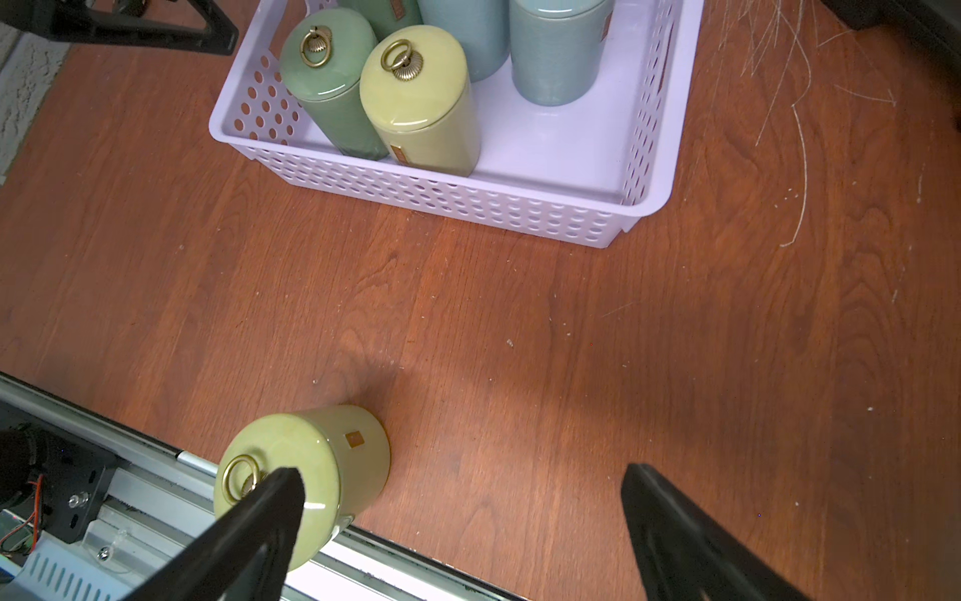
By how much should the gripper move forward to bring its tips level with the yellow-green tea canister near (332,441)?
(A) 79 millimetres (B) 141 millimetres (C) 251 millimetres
(A) 79 millimetres
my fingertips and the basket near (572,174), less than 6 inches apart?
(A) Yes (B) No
(B) No
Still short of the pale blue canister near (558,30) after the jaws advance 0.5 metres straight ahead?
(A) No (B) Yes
(A) No
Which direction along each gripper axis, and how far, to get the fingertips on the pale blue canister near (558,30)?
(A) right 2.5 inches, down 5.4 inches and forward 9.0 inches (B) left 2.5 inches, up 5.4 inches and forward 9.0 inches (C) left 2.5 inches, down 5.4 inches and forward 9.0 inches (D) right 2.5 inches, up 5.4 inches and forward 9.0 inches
(D) right 2.5 inches, up 5.4 inches and forward 9.0 inches
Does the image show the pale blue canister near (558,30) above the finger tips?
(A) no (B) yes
(B) yes
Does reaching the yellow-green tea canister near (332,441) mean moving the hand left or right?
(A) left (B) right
(A) left
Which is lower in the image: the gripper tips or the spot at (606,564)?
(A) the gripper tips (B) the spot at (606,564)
(B) the spot at (606,564)
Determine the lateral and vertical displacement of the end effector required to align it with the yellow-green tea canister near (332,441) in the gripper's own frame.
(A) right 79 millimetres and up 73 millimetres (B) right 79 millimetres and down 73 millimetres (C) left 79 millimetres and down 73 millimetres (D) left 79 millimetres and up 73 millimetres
(C) left 79 millimetres and down 73 millimetres
